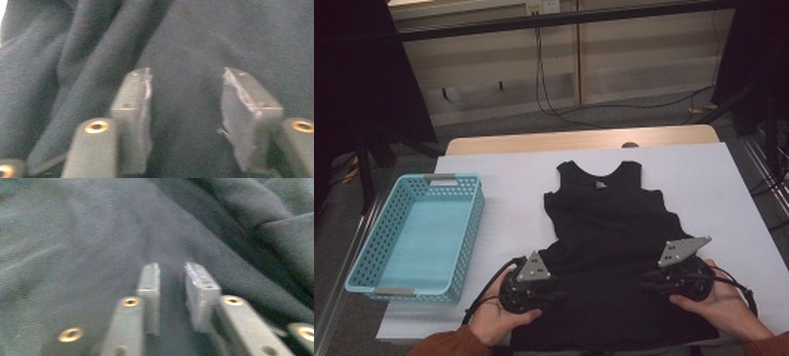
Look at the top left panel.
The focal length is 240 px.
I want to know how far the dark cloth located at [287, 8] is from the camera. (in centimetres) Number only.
16.0
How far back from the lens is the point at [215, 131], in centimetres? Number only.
11.8
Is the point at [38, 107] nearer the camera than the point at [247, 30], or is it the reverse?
point at [38, 107]
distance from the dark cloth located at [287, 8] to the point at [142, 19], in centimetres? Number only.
10.2
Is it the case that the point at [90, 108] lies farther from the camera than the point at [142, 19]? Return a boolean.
False
